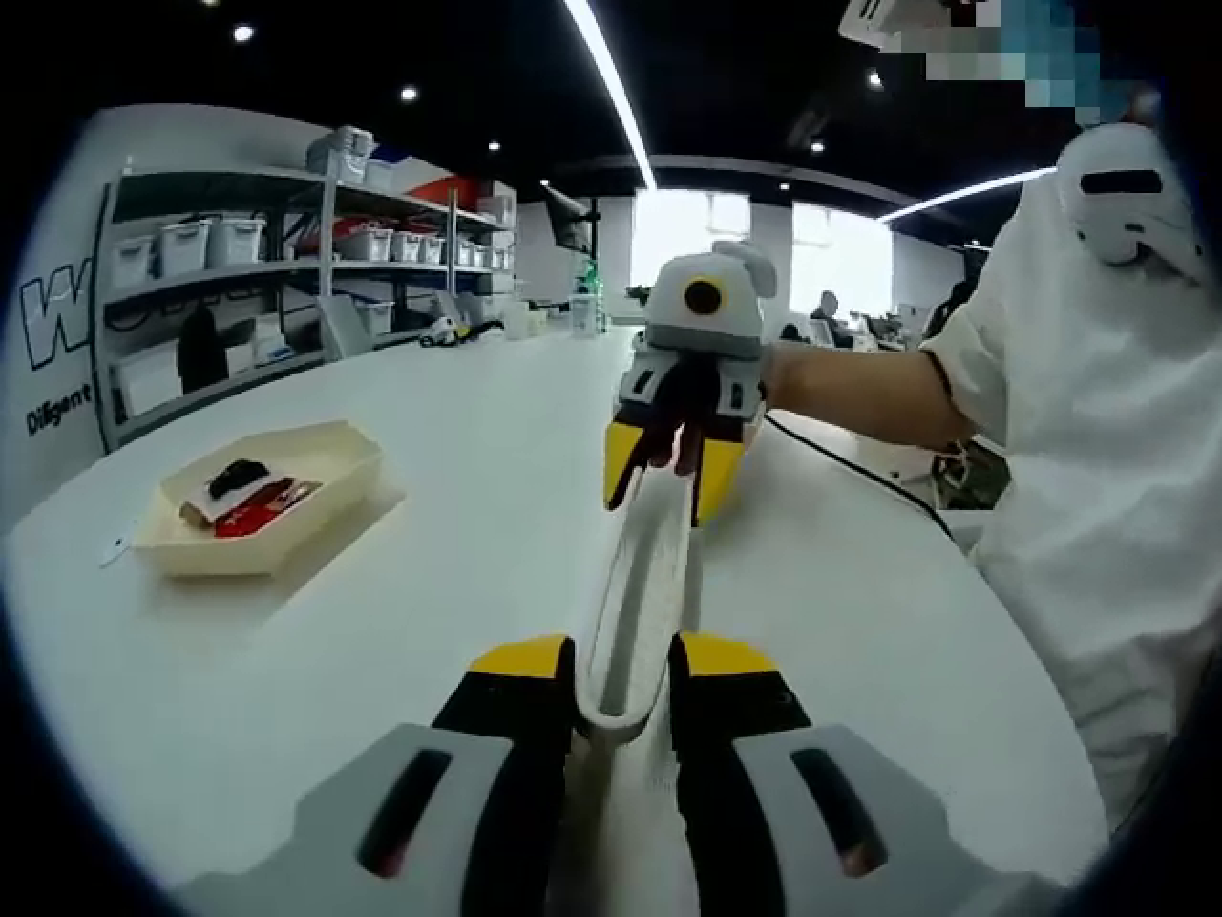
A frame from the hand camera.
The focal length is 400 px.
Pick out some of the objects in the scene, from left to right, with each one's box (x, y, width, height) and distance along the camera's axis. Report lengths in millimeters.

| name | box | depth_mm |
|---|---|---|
| white storage bin | [334, 227, 59, 35] | 2107 |
| metal storage shelf | [336, 181, 174, 52] | 1904 |
| white storage bin | [357, 302, 36, 34] | 2443 |
| white storage bin | [365, 160, 28, 33] | 1932 |
| white storage bin | [390, 231, 34, 31] | 2442 |
| white storage bin | [420, 237, 25, 29] | 2785 |
| white storage bin | [477, 195, 39, 32] | 3958 |

